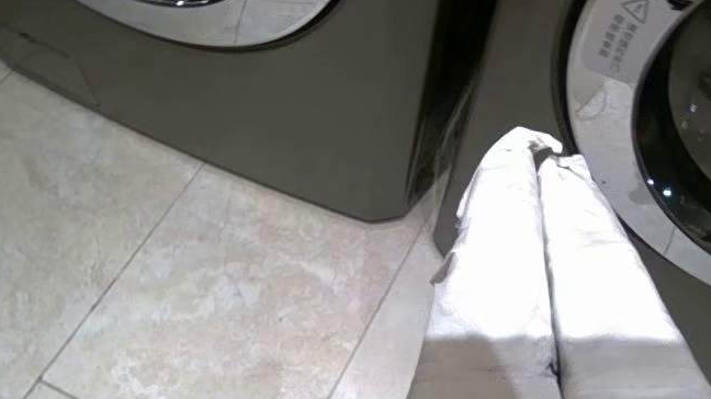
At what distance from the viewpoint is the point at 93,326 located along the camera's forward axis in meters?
1.04

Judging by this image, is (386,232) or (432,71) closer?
(432,71)

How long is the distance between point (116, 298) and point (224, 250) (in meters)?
0.15

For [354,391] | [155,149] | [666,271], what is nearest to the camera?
[666,271]

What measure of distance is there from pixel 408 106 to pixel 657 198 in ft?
1.00

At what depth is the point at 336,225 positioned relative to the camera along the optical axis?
3.553ft

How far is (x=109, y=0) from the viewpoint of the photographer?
861 millimetres

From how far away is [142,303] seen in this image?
1.05 meters

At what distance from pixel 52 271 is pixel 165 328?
7.34 inches

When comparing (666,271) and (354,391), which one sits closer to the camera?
(666,271)

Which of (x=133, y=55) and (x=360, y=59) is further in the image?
(x=133, y=55)

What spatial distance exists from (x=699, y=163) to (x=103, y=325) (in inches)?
31.46

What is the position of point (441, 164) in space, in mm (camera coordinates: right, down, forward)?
(130, -52, 1063)

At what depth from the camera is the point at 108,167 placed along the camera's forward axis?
1.16 metres

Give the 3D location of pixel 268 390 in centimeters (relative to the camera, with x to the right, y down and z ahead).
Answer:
(-11.1, 25.2, 97.6)

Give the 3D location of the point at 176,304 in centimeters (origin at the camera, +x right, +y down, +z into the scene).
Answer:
(-24.3, 14.5, 104.6)

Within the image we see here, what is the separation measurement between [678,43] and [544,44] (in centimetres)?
12.0

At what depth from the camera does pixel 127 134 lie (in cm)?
119.1

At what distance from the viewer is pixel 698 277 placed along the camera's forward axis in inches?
28.97

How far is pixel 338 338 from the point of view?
1.00 m

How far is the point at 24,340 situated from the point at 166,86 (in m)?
0.39

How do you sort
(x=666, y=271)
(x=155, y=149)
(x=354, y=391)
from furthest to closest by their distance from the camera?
1. (x=155, y=149)
2. (x=354, y=391)
3. (x=666, y=271)

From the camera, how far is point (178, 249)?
1.09 m
